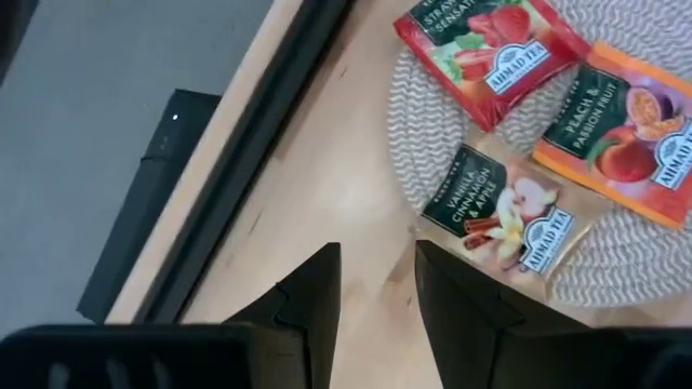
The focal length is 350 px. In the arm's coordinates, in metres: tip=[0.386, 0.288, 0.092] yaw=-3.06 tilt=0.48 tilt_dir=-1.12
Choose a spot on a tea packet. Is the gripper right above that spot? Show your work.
Tea packet: at (613, 144)
Going straight down, the gripper lands at: (396, 248)
Error right in the picture ≈ 0.103 m
Error up in the picture ≈ 0.049 m
Picture right, in the arm's axes = (cos(yaw), sin(yaw)) = (cos(-3.06), sin(-3.06)) = (-0.997, -0.082)
Picture up, in the arm's axes = (-sin(yaw), cos(yaw)) = (0.082, -0.997)
Move = error right × picture right + error up × picture up = 0.103 × (-0.997, -0.082) + 0.049 × (0.082, -0.997) = (-0.099, -0.057) m
Goal = tip + move = (0.386, 0.288) + (-0.099, -0.057) = (0.287, 0.231) m
Length of the move = √((-0.099)² + (-0.057)²) = 0.114 m
Lined up (within 0.02 m)? 0.114 ≥ 0.02, so no
